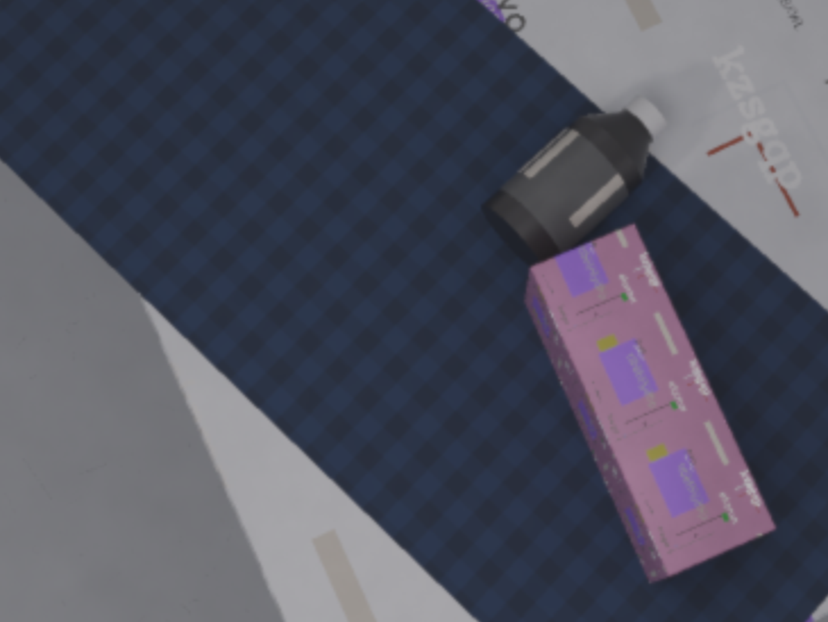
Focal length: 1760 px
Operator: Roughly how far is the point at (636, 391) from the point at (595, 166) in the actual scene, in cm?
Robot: 16 cm.
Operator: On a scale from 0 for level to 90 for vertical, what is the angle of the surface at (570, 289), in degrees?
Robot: 0 degrees.
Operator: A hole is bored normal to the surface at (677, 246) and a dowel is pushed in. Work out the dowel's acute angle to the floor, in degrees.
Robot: 90 degrees.
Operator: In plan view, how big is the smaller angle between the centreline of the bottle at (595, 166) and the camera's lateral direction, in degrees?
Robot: 43 degrees.
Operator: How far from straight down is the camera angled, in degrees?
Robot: 11 degrees.
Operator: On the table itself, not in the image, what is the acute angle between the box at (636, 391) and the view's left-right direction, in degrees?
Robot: 67 degrees.
